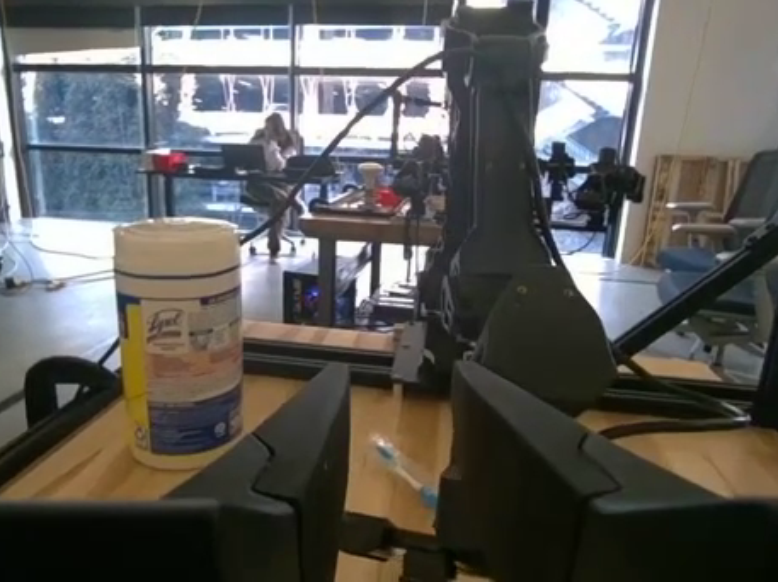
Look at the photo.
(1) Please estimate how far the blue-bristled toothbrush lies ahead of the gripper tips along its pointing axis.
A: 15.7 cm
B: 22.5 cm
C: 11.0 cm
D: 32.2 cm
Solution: D
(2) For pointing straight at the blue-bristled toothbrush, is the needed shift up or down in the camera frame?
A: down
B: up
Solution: A
